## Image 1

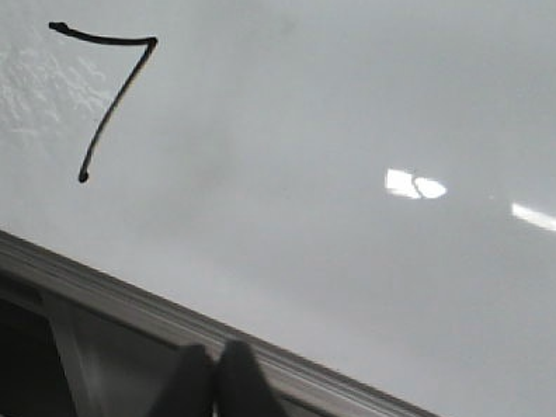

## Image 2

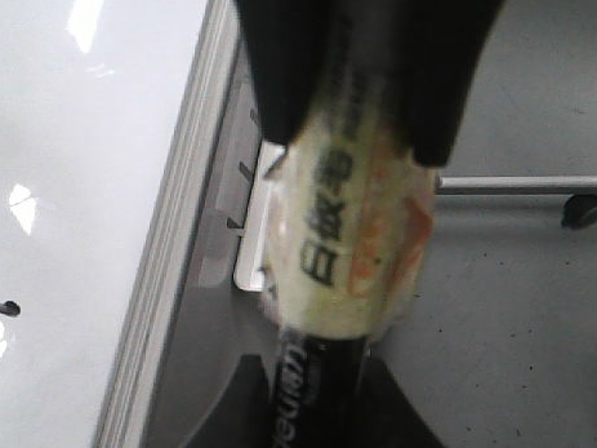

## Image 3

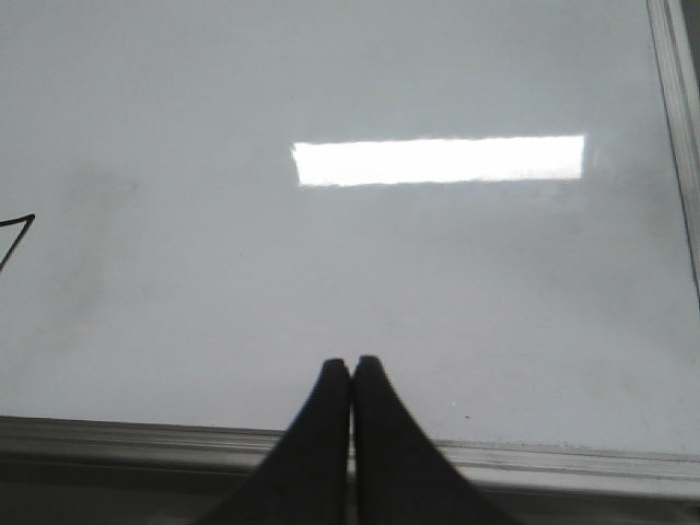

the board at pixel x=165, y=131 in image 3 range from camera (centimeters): 32.2
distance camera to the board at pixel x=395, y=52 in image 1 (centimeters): 27.4
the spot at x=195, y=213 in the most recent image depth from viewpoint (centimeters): 30.4
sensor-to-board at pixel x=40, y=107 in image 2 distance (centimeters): 25.3
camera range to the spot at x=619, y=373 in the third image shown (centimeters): 26.0
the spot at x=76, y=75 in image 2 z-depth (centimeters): 26.4
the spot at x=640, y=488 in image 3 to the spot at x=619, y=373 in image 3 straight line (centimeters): 5.1
